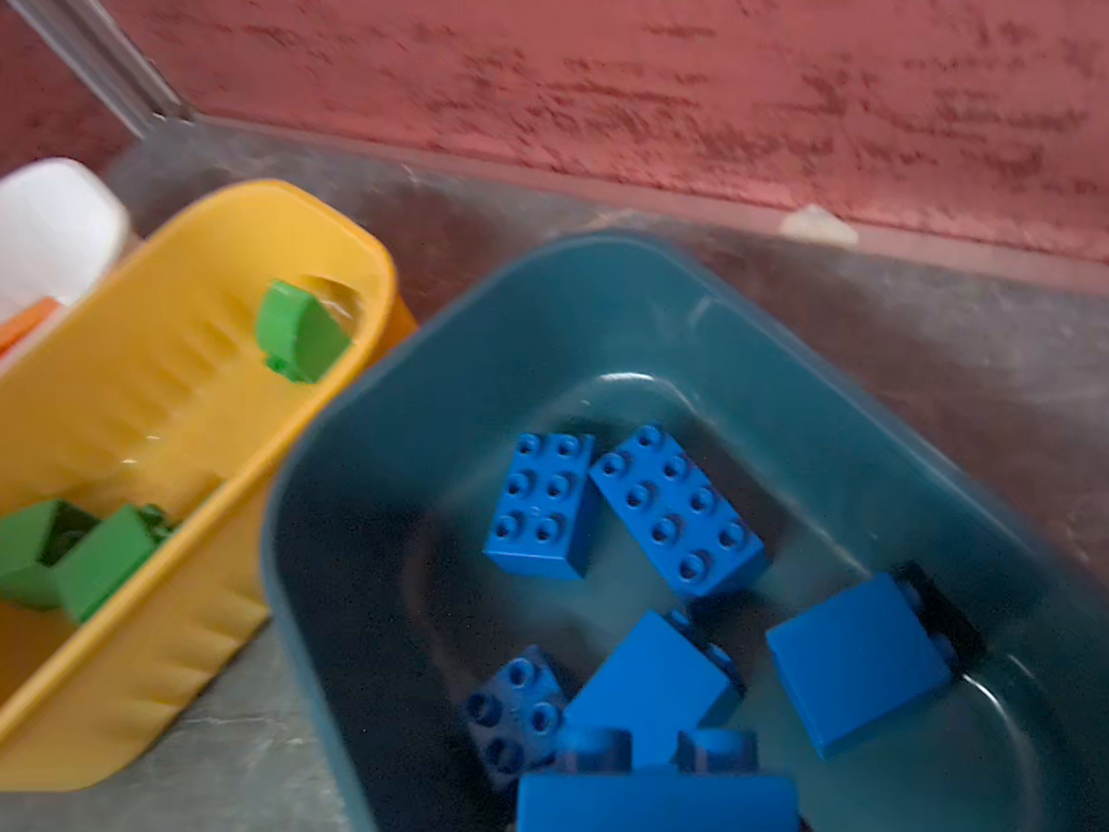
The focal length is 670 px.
Query: Which horizontal direction should the green lego at [28, 541] be moved so that it is in the centre of the image, not off to one side?
[A] right
[B] left
Result: A
Query: Is the width of the blue brick at [856, 656] greater than 2.1in?
[A] No
[B] Yes
Result: A
Query: Which way across the photo must the blue brick at [856, 656] be dragged so that it reaches the blue lego at [686, 524]? Pick right or left.
[A] left
[B] right
Result: A
